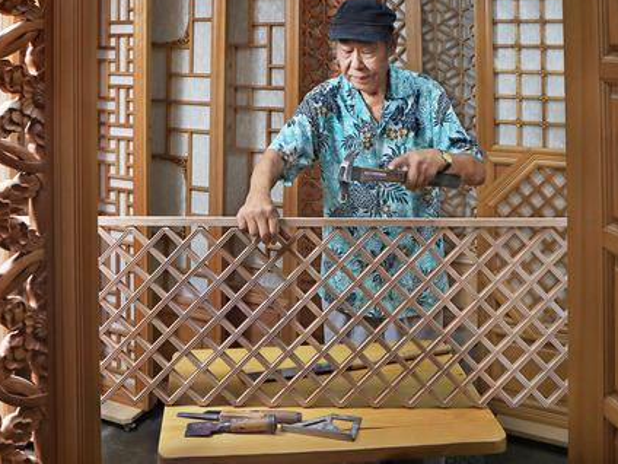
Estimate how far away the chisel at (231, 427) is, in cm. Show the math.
Edges: (185, 429), (278, 425)
Physical size ≈ 22.7 cm
Size in the image = √((278 - 185)² + (429 - 425)²) = 93 px
Focal length ≈ 830 px
Depth = focal length × physical size / size in the image = 830 × 22.7 / 93 = 202.6 cm
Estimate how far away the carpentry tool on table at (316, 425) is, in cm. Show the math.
Edges: (280, 425), (357, 435)
Physical size ≈ 19.0 cm
Size in the image = √((357 - 280)² + (435 - 425)²) = 78 px
Depth = focal length × physical size / size in the image = 830 × 19.0 / 78 = 202.2 cm
